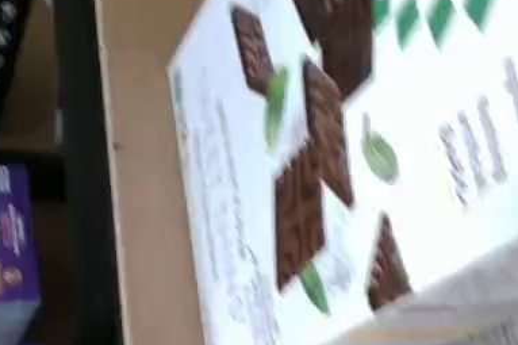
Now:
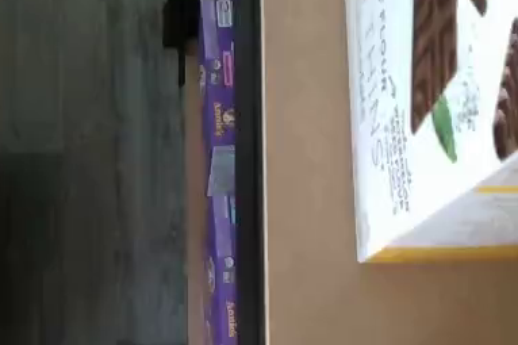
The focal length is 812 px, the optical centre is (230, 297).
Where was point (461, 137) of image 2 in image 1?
[333, 296]
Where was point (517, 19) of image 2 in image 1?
[385, 213]
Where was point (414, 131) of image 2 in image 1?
[280, 291]
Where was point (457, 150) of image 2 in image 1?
[330, 306]
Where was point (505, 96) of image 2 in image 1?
[377, 268]
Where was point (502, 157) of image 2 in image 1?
[375, 310]
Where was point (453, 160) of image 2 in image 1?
[326, 313]
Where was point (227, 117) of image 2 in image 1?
[8, 274]
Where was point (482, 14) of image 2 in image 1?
[349, 208]
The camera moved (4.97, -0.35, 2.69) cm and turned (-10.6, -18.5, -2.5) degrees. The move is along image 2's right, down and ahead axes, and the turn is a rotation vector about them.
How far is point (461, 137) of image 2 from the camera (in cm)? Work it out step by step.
Match in image 1: (333, 296)
Lens distortion: small
Without the rotation = (333, 296) rotated by (10.6, 18.5, 2.5) degrees = (630, 146)
Parallax in x = 630 - 461 = 169 px
Pixels from centre = 630 - 230 = 400 px
Depth = (focal length * move right - pixels from centre * move ahead) / parallax = (812 * 4.97 - 400 * 2.69) / 169 = (4035.64 - 1076) / 169 = 2959.64 / 169 = 17.5 cm
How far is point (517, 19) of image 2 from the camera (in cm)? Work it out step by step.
Match in image 1: (385, 213)
Lens distortion: small
Without the rotation = (385, 213) rotated by (10.6, 18.5, 2.5) degrees = (708, 48)
Parallax in x = 708 - 517 = 191 px
Pixels from centre = 708 - 230 = 478 px
Depth = (focal length * move right - pixels from centre * move ahead) / parallax = (812 * 4.97 - 478 * 2.69) / 191 = (4035.64 - 1285.82) / 191 = 2749.82 / 191 = 14.4 cm
